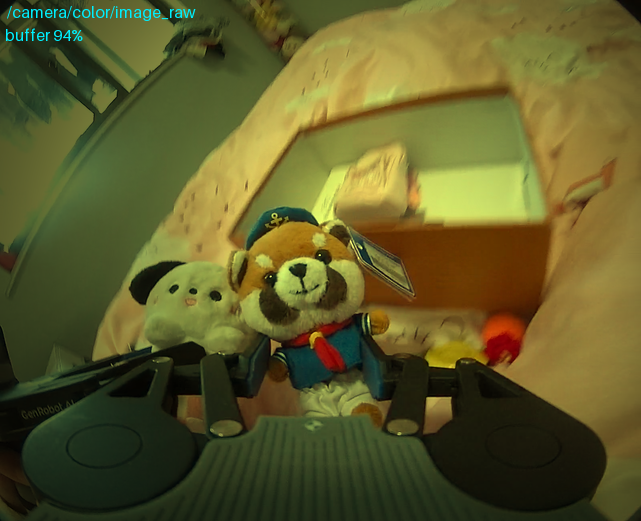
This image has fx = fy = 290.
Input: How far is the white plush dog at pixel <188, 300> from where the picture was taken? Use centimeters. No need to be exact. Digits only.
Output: 17
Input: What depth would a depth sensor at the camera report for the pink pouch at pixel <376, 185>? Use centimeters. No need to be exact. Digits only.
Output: 34
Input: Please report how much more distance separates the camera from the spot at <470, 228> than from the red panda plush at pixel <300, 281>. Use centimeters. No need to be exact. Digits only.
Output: 5
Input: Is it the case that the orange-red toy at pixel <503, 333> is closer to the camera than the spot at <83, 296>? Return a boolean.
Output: true
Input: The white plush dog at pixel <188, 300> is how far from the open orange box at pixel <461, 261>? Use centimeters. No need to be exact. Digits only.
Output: 18
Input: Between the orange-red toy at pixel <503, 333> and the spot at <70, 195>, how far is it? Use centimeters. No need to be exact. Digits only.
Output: 158
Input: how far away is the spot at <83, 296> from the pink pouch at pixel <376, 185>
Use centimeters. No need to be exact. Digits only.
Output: 144
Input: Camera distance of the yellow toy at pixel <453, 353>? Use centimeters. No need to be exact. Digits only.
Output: 24
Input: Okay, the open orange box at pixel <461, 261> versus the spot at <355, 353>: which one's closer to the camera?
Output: spot at <355, 353>
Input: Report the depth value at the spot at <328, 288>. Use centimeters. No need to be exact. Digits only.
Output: 12
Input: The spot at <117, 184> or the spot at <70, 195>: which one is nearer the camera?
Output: spot at <70, 195>
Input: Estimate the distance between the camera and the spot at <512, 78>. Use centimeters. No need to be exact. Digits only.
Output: 33
